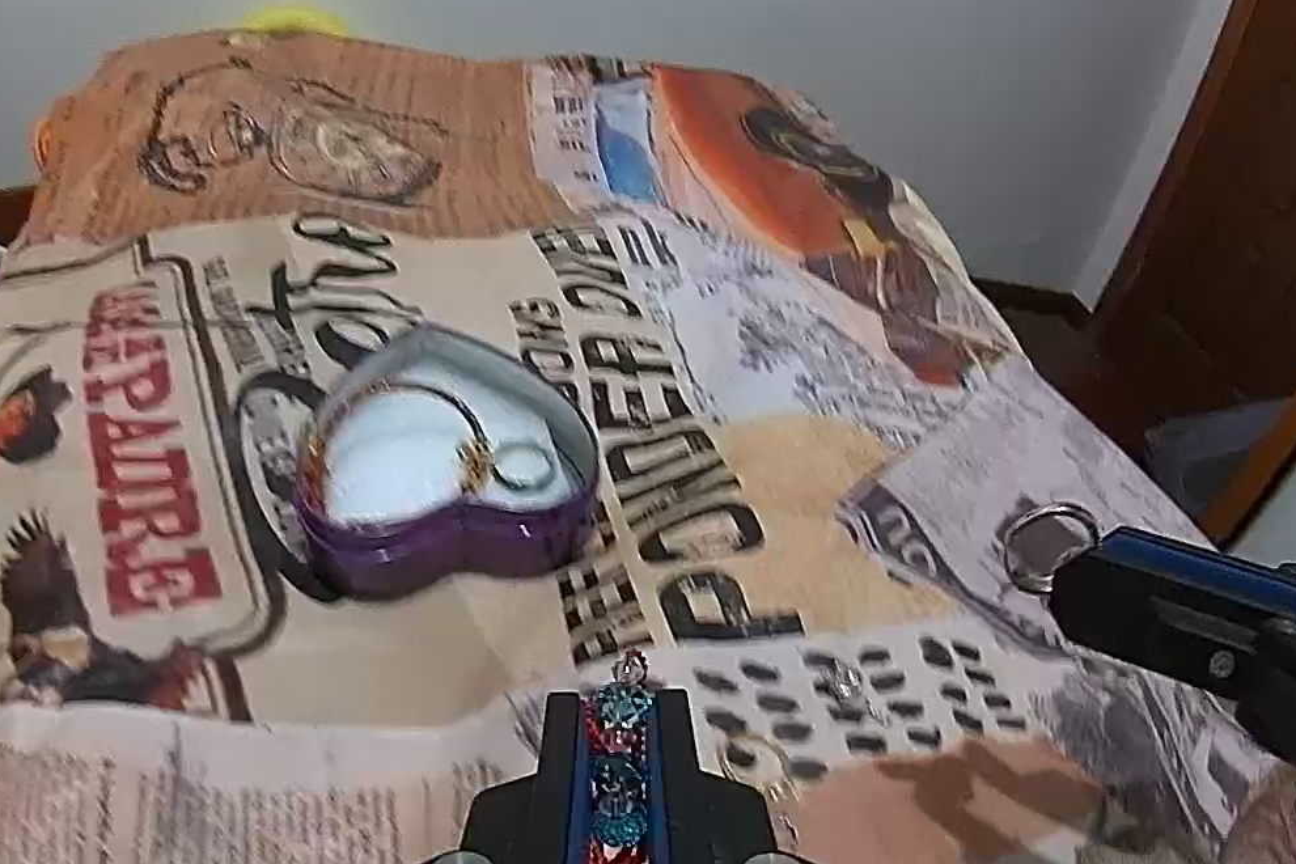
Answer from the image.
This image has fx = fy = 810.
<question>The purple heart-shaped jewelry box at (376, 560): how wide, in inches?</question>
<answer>3.9 inches</answer>
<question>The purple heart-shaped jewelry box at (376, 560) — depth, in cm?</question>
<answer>24.1 centimetres</answer>
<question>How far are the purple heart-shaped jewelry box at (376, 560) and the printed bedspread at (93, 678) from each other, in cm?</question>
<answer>9.6 centimetres</answer>
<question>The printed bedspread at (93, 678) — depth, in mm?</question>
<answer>193 millimetres</answer>
